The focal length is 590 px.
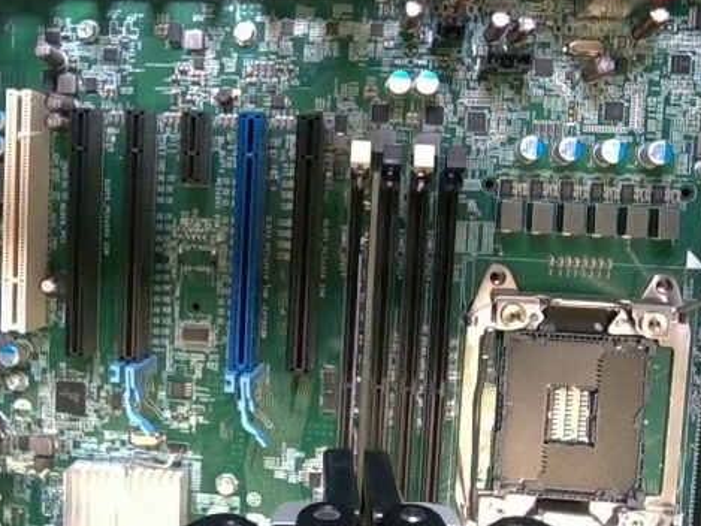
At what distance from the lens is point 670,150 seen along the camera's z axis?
199 mm

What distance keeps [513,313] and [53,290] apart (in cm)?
16.2

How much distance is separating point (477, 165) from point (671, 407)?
4.25 inches

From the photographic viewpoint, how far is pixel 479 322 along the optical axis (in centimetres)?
21.0

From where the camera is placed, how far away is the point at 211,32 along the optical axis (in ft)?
0.68

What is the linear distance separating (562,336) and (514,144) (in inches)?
2.72

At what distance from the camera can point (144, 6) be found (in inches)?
8.12

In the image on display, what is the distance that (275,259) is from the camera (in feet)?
0.70

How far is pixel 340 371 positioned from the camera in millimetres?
214

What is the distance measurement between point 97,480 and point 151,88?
0.14 m

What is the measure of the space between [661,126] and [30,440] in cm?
25.6

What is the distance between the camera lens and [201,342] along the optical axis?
0.706ft

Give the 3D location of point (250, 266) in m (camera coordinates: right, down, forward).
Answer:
(-0.035, 0.001, 0.203)

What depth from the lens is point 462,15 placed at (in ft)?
0.60

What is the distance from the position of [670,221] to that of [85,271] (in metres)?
0.20

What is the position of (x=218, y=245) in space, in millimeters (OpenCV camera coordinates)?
(-48, -6, 213)

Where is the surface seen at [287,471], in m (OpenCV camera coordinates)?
(-0.023, 0.077, 0.218)

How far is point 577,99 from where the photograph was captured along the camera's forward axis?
8.12 inches
